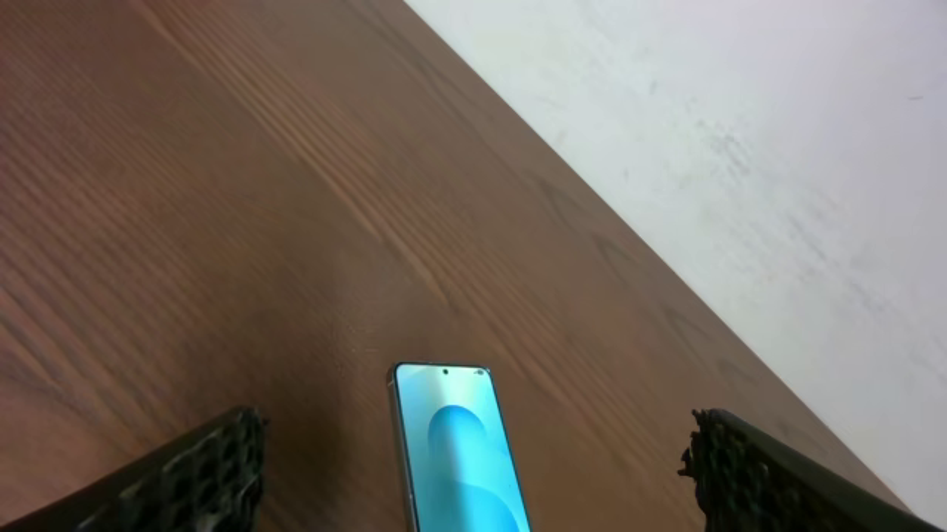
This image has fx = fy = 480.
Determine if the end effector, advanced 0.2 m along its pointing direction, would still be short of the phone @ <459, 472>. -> no
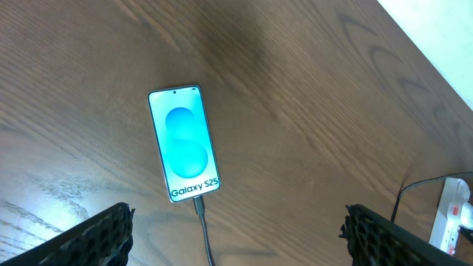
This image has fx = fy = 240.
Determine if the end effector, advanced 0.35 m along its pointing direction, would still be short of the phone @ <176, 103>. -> no
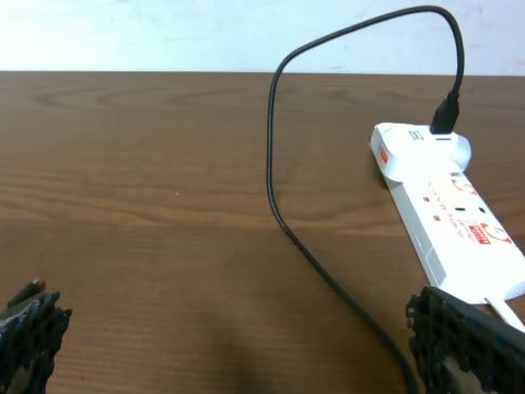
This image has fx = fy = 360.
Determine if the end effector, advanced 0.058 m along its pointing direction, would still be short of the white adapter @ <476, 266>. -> yes
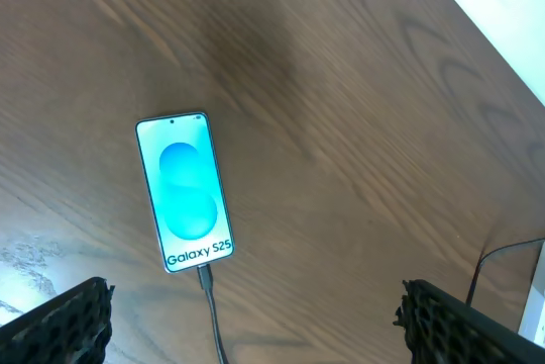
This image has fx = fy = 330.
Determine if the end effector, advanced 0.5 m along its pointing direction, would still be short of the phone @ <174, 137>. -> no
